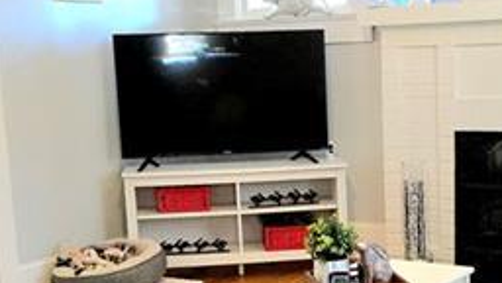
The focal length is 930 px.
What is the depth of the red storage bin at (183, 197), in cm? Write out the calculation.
Edges: (154, 200), (211, 199)
Physical span ~ 33.2 cm
Apparent span = sqrt((211 - 154)**2 + (200 - 199)**2) = 57 px
Depth = focal length * physical span / apparent span = 930 * 33.2 / 57 = 541.7 cm
